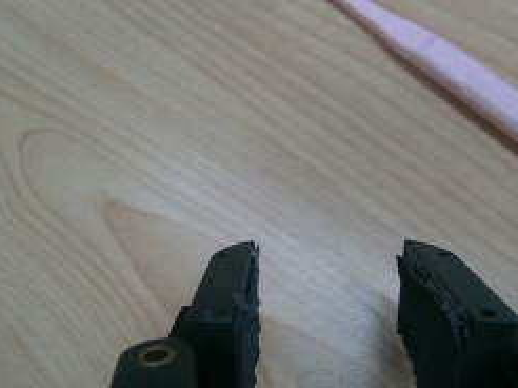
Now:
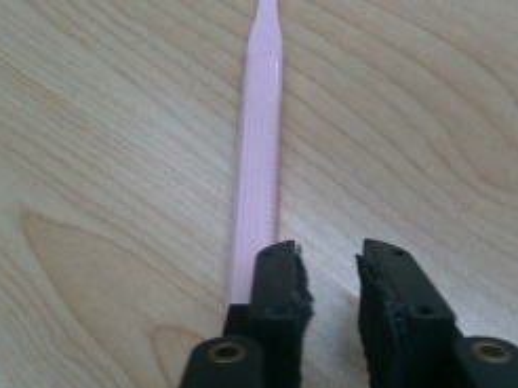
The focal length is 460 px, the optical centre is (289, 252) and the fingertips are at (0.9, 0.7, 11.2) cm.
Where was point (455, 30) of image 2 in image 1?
out of view
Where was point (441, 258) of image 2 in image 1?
out of view
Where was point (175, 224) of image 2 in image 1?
[265, 217]
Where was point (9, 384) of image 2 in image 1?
[94, 374]
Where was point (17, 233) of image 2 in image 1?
[101, 221]
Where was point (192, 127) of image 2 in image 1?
[277, 123]
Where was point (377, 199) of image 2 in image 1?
[471, 197]
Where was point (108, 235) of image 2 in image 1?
[195, 225]
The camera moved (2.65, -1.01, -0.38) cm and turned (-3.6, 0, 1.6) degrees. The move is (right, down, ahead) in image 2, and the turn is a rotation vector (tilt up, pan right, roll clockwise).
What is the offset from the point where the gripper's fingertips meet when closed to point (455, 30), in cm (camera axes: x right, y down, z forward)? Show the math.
Same point in image 1: out of view, so can't triangulate
Estimated depth ~ 15.7 cm
Right of the camera = (x - centre x) * depth / focal length = (455 - 289) * 15.7 / 460 = 5.7 cm
Down from the camera = (y - centre y) * depth / focal length = (30 - 252) * 15.7 / 460 = -7.6 cm
Offset = (right, down, depth) - fingertips = (5.7, -7.6, 15.7) - (0.9, 0.7, 11.2) = (4.8, -8.3, 4.5) cm
Is that point where the fingertips would close? no
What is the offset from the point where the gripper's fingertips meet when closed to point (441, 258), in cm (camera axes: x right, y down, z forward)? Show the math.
Same point in image 1: out of view, so can't triangulate
Estimated depth ~ 12.9 cm
Right of the camera = (x - centre x) * depth / focal length = (441 - 289) * 12.9 / 460 = 4.3 cm
Down from the camera = (y - centre y) * depth / focal length = (258 - 252) * 12.9 / 460 = 0.2 cm
Offset = (right, down, depth) - fingertips = (4.3, 0.2, 12.9) - (0.9, 0.7, 11.2) = (3.4, -0.5, 1.7) cm
Is that point where the fingertips would close? no
